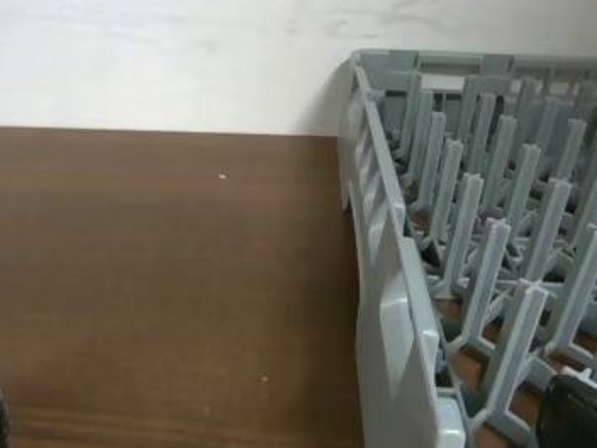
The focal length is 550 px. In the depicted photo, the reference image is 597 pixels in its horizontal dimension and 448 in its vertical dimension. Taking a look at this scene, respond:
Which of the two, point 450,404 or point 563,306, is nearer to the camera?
point 450,404

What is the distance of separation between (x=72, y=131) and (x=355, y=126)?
338 millimetres

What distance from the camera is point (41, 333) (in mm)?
341

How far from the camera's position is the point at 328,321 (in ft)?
1.202

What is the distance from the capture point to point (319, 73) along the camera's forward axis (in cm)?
58.6

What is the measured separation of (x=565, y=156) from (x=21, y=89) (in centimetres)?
56.0

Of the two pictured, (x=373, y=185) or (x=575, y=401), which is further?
(x=373, y=185)

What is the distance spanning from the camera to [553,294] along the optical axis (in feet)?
1.239

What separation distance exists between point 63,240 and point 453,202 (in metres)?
0.315

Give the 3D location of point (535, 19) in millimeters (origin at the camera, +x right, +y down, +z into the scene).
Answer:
(237, -206, 556)

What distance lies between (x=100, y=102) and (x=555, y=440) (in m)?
0.598

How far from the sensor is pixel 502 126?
1.611ft

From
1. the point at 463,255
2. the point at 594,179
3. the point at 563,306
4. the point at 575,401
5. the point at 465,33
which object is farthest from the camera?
the point at 465,33

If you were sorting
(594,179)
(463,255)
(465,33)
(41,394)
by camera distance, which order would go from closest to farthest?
(41,394)
(463,255)
(594,179)
(465,33)

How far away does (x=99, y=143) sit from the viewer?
0.585 metres

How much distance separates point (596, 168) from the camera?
41.0 cm

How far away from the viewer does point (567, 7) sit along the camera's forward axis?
21.65 inches

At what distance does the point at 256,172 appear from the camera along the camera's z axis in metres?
0.548

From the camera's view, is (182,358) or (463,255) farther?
(463,255)

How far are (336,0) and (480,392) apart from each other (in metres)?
0.403

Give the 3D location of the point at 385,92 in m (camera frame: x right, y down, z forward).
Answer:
(0.090, -0.136, 0.570)

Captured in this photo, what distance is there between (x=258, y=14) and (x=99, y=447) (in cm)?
43.3

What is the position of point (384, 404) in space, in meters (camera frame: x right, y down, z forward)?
(0.038, 0.081, 0.253)
